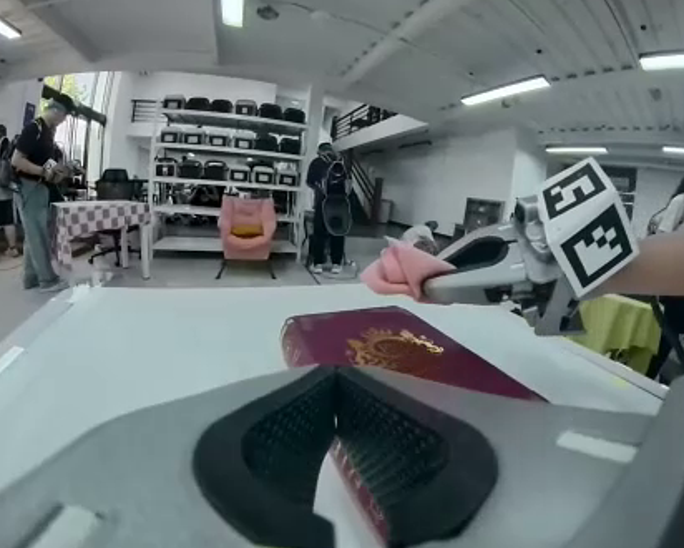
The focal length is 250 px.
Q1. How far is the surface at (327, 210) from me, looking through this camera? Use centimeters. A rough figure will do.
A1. I'd say 290cm.

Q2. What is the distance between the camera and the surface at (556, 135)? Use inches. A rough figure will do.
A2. 142in, roughly.

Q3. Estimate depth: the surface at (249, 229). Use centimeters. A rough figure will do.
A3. Its depth is about 281cm.

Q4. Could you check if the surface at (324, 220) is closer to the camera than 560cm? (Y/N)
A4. Y.

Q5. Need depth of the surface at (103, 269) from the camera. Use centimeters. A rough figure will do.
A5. Approximately 219cm.

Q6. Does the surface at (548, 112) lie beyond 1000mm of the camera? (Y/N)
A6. Y.

